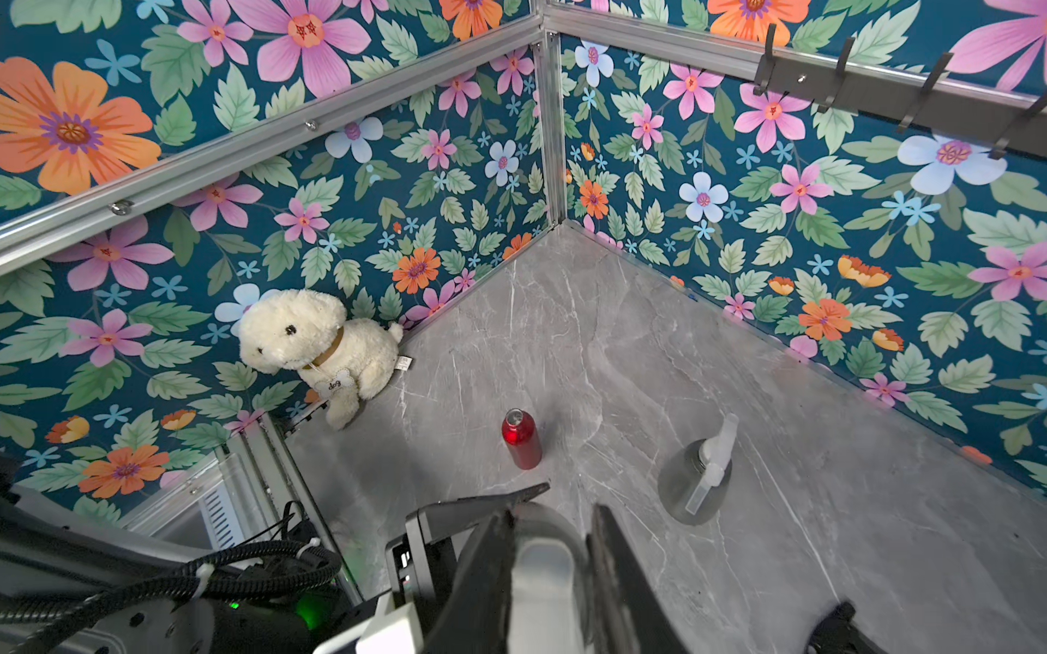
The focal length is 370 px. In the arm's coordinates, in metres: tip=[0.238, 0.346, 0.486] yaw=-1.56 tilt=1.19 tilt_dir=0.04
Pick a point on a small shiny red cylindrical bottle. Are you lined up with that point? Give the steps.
Small shiny red cylindrical bottle: pixel (521, 441)
Going straight down, the gripper lands at: (575, 637)
Error right in the picture ≈ -0.061 m
Error up in the picture ≈ 0.191 m
Picture right, in the arm's axes = (cos(yaw), sin(yaw)) = (cos(-1.56), sin(-1.56)) = (0.011, -1.000)
Picture up, in the arm's axes = (-sin(yaw), cos(yaw)) = (1.000, 0.011)
Move = error right × picture right + error up × picture up = -0.061 × (0.011, -1.000) + 0.191 × (1.000, 0.011) = (0.190, 0.063) m
Target = tip + move = (0.238, 0.346) + (0.190, 0.063) = (0.428, 0.409) m
Length of the move = √(0.190² + 0.063²) = 0.200 m
Lined up (within 0.02 m)? 0.200 ≥ 0.02, so no
